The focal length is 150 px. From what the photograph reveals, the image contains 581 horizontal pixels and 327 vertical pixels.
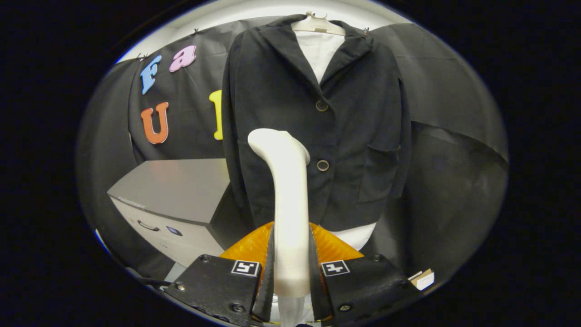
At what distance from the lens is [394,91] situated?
8.67 inches

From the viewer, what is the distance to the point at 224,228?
0.258m

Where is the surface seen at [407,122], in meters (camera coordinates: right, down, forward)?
(0.286, -0.126, 0.269)

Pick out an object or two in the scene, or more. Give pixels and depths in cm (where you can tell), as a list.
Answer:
- jacket (317, 127): 24.8 cm
- steamer (286, 200): 12.5 cm
- patch pocket (379, 172): 27.6 cm
- pale hanger (317, 25)
- grey cabinet (177, 195): 26.0 cm
- white shirt (319, 52)

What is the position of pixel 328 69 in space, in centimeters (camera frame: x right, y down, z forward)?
(6.3, -20.5, 20.5)

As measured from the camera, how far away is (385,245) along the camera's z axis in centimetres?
68.5

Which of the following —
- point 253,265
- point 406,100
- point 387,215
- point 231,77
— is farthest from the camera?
point 387,215

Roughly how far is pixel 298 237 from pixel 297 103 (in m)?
0.228

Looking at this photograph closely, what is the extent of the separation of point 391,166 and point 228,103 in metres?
0.381

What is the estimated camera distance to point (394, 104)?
232 mm

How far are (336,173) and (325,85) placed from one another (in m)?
0.195

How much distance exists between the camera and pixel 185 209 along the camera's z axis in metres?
0.224

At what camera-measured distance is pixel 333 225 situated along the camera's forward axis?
0.313m

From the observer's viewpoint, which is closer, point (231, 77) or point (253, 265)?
point (253, 265)

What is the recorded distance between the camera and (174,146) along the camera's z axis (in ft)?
2.150

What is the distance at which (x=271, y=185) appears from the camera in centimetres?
28.2

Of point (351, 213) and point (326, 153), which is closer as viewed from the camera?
point (326, 153)

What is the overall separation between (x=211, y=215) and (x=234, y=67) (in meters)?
0.337
